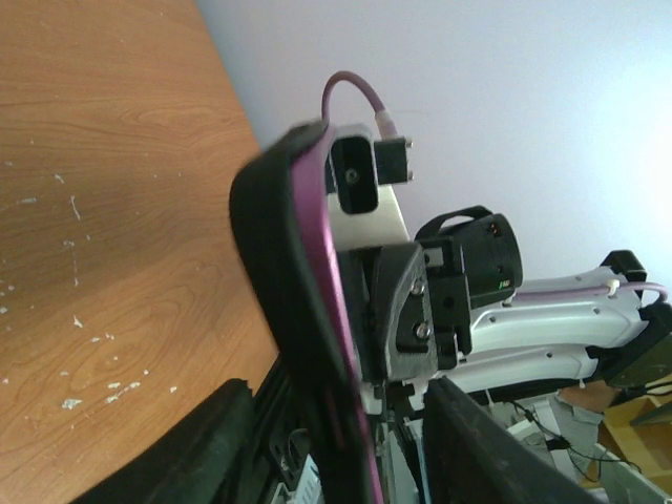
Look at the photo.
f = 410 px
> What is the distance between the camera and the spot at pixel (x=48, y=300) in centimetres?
approximately 26.9 cm
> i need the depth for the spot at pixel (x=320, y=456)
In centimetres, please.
approximately 9.0 cm
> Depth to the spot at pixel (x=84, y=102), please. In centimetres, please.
approximately 35.9 cm
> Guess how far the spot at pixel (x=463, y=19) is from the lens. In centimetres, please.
approximately 63.2 cm
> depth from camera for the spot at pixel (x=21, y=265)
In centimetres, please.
approximately 26.0 cm
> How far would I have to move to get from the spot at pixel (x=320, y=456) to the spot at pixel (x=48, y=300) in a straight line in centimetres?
approximately 25.8 cm
